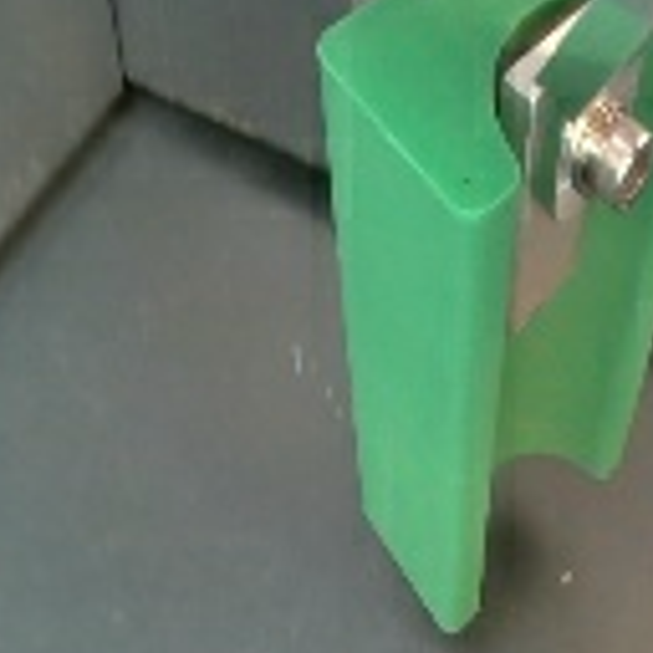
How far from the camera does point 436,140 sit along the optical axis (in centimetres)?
11.9

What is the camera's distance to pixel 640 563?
8.16 inches

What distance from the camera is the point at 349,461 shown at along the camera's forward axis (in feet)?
0.774

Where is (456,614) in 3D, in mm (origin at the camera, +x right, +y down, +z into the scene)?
(31, 52, 186)

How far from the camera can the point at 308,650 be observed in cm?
20.9

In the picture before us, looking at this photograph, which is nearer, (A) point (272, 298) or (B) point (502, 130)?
(B) point (502, 130)

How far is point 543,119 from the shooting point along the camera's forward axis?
4.71 inches

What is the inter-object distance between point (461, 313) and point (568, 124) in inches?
1.05

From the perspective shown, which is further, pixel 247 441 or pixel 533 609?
pixel 247 441

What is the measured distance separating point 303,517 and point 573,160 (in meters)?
0.133

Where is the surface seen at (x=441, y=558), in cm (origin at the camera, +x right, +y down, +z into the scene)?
(2.6, 3.9, 17.3)

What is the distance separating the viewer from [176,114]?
322 millimetres

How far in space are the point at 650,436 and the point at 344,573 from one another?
0.310ft

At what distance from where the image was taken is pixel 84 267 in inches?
11.35

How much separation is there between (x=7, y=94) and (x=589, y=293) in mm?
214

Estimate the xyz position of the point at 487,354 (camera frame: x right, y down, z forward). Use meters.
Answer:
(0.027, 0.004, 0.130)

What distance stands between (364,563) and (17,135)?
171mm

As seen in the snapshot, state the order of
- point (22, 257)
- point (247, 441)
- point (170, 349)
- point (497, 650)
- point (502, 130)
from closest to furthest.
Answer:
point (502, 130), point (497, 650), point (247, 441), point (170, 349), point (22, 257)

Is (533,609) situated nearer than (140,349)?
Yes

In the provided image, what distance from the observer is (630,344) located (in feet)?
0.563

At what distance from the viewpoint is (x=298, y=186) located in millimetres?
295

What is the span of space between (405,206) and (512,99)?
20 mm

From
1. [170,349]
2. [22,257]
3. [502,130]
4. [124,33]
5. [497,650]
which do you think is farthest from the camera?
[124,33]
